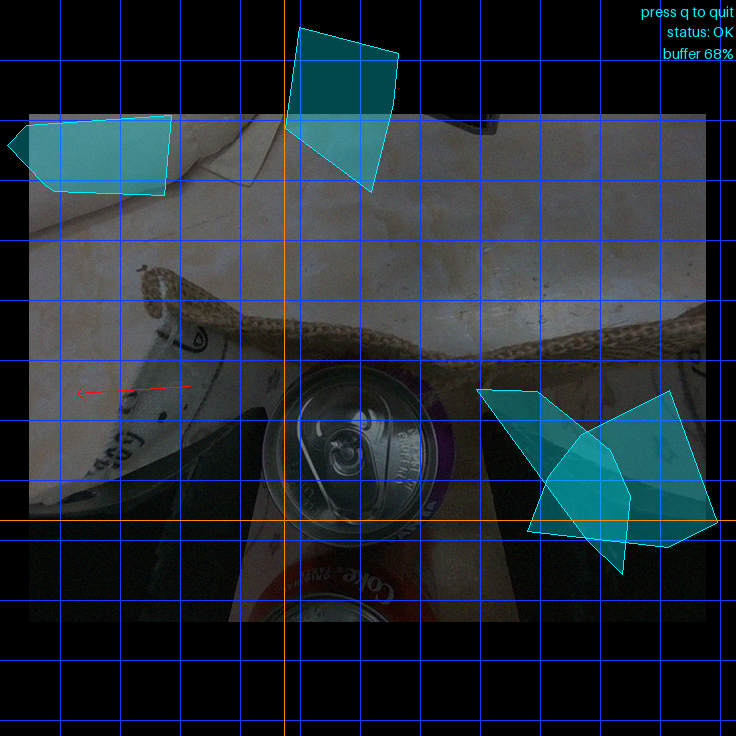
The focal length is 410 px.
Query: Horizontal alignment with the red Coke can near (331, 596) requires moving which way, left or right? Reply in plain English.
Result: Left, no doubt.
